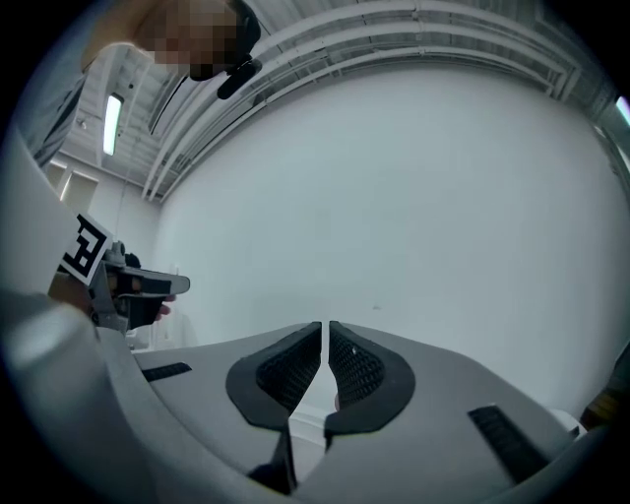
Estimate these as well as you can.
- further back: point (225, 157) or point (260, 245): Point (225, 157)
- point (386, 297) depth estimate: 16 inches
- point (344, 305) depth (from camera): 18 inches
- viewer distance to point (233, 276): 28 inches
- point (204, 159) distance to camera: 57 inches
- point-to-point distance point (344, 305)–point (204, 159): 90 inches
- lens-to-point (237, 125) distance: 44 inches
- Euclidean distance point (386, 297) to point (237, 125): 74 inches
